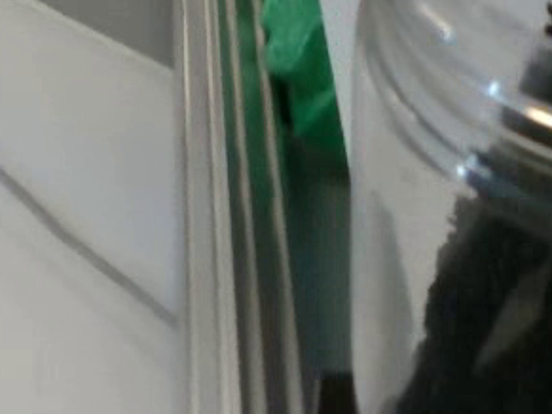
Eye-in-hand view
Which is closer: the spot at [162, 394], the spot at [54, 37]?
the spot at [162, 394]

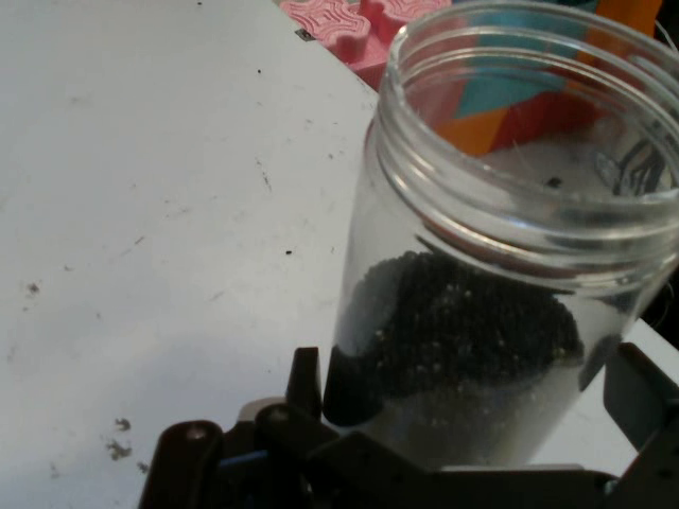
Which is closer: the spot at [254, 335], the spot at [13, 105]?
the spot at [254, 335]

